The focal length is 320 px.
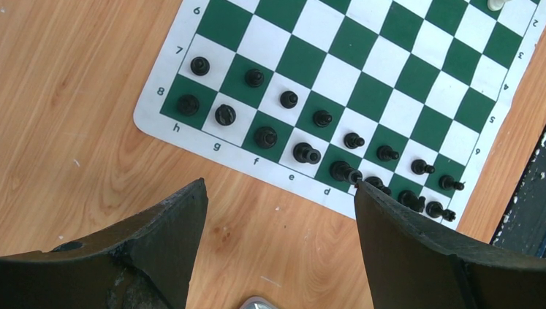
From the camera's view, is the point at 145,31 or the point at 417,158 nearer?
the point at 145,31

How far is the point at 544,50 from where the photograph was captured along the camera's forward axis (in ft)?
1.069

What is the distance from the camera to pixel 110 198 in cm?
27.1

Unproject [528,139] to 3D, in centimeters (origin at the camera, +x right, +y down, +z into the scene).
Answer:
(28.0, -1.7, 33.4)

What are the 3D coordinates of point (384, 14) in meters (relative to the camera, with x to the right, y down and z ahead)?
(0.105, -0.132, 0.291)

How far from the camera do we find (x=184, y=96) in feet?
0.878

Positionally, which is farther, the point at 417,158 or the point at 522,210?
the point at 522,210

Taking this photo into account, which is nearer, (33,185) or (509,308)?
(509,308)

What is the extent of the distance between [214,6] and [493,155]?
31.8 centimetres

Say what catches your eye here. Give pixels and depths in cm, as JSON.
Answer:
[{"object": "board", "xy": [377, 60], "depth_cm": 29.5}]

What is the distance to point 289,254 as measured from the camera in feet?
0.994

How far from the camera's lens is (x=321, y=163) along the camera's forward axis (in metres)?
0.297

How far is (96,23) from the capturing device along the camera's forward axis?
255 mm

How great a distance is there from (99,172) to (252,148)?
5.12 inches

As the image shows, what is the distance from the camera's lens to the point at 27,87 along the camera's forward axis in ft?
0.828

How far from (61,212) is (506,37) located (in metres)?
0.453

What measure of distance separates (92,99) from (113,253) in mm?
233

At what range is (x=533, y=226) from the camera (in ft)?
1.140
